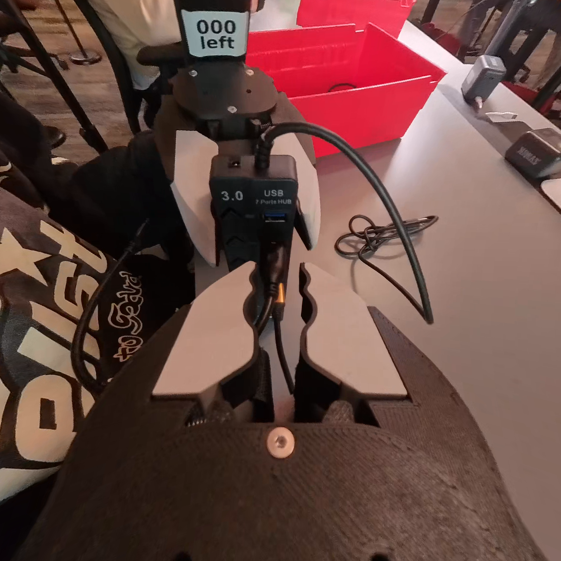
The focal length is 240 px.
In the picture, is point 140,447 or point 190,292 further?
point 190,292

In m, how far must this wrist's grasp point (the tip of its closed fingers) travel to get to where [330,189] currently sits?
0.27

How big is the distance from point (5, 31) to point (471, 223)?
28.77 inches

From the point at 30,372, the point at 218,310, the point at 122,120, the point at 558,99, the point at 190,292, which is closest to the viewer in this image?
the point at 218,310

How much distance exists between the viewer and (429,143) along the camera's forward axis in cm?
44.6

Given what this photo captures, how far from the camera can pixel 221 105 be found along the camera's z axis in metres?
0.16

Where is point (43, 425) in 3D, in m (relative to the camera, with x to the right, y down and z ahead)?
(-0.166, 0.101, 0.164)

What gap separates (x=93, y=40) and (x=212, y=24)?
349.0cm

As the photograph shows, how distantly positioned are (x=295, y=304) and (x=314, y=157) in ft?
0.52

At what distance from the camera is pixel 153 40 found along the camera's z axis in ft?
2.12

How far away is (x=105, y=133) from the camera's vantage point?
158.3 cm

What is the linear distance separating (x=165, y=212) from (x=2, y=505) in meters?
0.29

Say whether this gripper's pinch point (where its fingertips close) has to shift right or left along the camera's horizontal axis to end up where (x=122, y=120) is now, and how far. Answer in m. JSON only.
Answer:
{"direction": "left", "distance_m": 1.116}

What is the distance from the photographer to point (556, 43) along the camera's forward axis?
1619mm

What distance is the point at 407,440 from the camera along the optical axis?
0.05 metres

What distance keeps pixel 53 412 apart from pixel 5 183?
0.711 ft

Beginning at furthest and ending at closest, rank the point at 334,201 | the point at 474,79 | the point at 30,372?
the point at 474,79, the point at 334,201, the point at 30,372

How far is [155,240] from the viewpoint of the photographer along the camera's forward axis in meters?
0.34

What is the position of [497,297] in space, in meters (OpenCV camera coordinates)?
(0.270, 0.021, 0.293)

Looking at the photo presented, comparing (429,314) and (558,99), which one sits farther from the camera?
(558,99)

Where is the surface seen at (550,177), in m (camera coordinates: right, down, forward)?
(0.476, -0.181, 0.415)

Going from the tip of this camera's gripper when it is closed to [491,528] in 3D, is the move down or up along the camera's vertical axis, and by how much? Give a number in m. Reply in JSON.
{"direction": "down", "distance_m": 0.052}

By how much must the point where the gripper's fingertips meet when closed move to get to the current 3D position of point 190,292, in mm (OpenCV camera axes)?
(-119, 24, 166)

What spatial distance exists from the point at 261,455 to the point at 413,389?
0.04m

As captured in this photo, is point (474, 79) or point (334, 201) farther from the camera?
point (474, 79)

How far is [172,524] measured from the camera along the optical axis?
1.55 inches

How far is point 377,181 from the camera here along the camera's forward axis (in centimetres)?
12.7
